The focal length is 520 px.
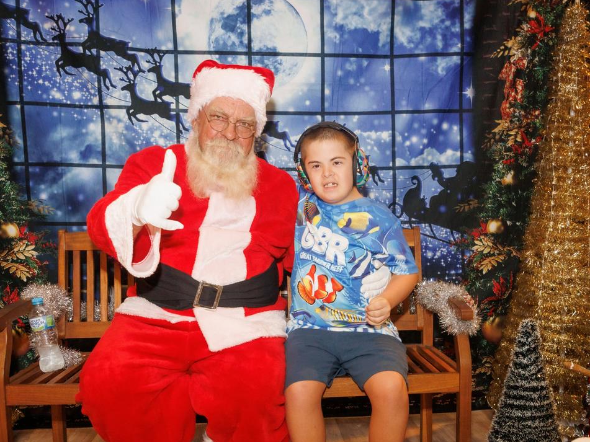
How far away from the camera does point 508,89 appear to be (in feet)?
10.3

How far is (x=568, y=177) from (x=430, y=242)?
875 millimetres

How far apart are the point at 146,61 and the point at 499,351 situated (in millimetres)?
2718

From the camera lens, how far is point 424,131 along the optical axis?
3.16 meters

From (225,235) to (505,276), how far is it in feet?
6.29

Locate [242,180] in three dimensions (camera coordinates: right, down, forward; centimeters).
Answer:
(-24, -18, 239)

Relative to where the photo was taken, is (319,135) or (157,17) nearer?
(319,135)

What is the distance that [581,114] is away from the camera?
2.95 metres

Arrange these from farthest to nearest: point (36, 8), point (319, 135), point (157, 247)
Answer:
point (36, 8), point (319, 135), point (157, 247)

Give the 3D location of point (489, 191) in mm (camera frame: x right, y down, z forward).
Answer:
(1216, -182, 3205)

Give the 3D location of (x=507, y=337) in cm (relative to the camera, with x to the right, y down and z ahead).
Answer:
(129, 71, 311)

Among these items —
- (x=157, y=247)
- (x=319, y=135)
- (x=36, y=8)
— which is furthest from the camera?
(x=36, y=8)

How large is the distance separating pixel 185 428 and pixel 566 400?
2.20 metres

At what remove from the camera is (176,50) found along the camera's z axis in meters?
3.01

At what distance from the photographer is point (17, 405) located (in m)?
2.25

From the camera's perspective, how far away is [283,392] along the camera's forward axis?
2105mm

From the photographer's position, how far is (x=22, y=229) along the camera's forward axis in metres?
3.05

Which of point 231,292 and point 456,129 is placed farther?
point 456,129

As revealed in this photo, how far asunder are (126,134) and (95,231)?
3.64 feet

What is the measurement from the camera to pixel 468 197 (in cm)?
322

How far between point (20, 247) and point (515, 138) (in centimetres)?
302

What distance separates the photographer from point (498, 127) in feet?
10.4
